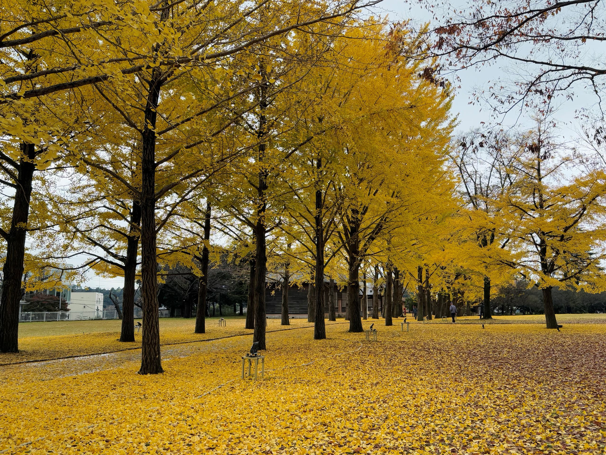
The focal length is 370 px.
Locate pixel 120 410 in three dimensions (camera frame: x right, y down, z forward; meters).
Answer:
(-2.50, 2.50, 5.05)

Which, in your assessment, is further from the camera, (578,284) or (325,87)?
(578,284)

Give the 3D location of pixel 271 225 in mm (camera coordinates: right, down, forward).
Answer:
(-1028, -73, 11969)

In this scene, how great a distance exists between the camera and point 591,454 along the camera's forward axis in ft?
11.5

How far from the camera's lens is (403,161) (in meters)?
12.1

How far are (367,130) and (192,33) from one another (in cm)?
659

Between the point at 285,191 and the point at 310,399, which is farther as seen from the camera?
the point at 285,191

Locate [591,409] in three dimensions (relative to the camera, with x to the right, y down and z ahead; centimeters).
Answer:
(384, 242, 489)

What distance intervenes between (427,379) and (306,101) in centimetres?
623

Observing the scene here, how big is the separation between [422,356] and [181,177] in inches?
313

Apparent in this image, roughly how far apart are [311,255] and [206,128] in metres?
11.8

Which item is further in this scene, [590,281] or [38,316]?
[38,316]

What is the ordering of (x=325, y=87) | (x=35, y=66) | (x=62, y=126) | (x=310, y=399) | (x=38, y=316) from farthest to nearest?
(x=38, y=316)
(x=325, y=87)
(x=35, y=66)
(x=62, y=126)
(x=310, y=399)

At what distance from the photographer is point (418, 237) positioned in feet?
47.8

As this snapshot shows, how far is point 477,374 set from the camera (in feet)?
23.6

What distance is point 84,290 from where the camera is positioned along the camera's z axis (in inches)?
2099

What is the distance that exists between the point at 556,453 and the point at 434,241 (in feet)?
40.3

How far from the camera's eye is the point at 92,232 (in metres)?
14.1

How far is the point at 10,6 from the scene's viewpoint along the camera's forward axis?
5902 millimetres

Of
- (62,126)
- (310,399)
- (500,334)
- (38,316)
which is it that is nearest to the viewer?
(310,399)

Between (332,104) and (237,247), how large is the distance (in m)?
8.94

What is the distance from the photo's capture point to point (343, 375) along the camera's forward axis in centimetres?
729

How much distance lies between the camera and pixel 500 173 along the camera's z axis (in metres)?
25.3
